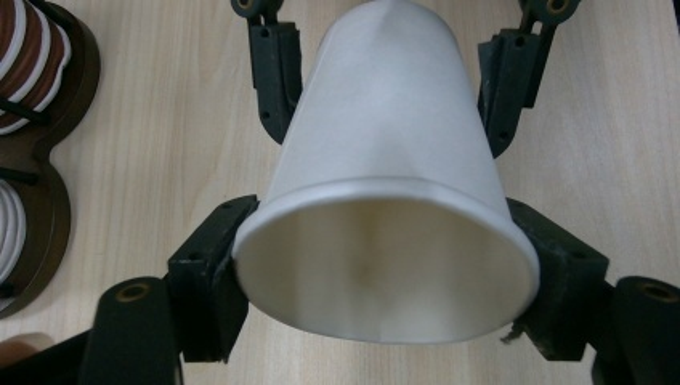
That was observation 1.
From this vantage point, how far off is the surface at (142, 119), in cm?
The camera is 21.5 cm from the surface at (142, 119).

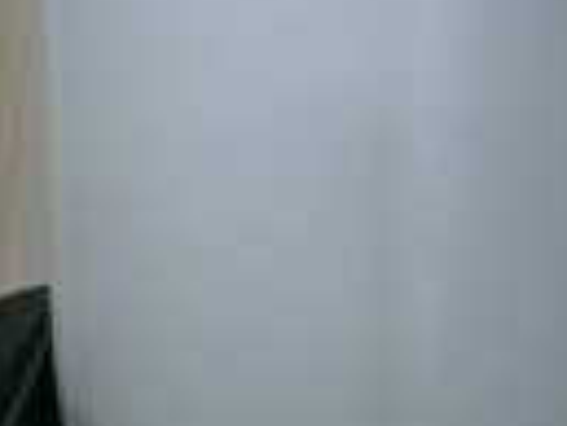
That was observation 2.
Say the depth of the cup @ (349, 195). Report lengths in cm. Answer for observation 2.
About 6.8 cm from the camera.

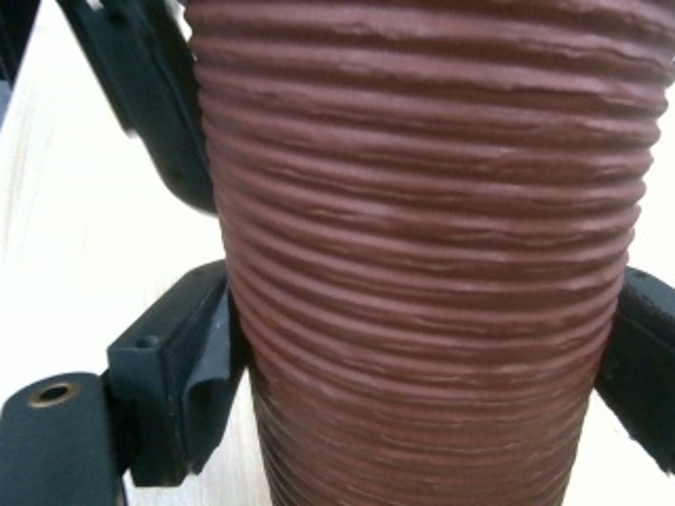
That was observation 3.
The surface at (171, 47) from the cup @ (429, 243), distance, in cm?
Roughly 5.0 cm in a straight line.

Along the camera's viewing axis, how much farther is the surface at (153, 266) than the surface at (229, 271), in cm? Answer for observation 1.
by 12.4 cm

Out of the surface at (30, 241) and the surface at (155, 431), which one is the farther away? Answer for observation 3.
The more distant is the surface at (30, 241).

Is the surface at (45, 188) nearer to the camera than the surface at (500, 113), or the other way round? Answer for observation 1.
Closer: the surface at (500, 113)

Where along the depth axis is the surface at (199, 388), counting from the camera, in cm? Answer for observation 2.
It's about 6.9 cm away.

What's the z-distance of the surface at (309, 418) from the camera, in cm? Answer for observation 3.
Roughly 6.8 cm.

